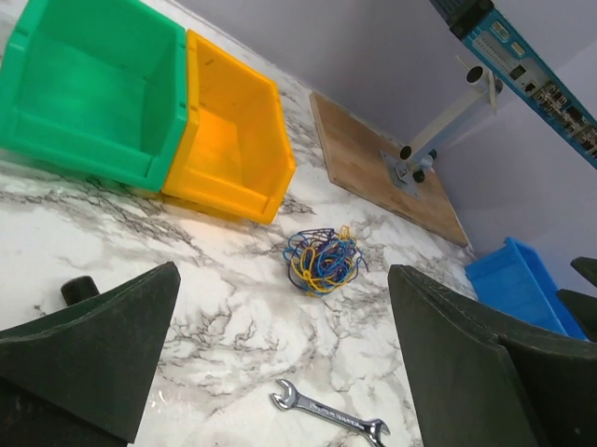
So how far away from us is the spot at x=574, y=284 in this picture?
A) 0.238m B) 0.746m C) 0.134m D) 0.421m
B)
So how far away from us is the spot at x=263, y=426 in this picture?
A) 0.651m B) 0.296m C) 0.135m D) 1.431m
B)
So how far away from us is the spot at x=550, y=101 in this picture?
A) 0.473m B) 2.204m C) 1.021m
A)
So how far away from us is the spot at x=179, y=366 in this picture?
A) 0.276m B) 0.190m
A)
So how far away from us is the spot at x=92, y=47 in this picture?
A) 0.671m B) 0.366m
B)
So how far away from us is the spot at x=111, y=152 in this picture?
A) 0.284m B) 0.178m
A)
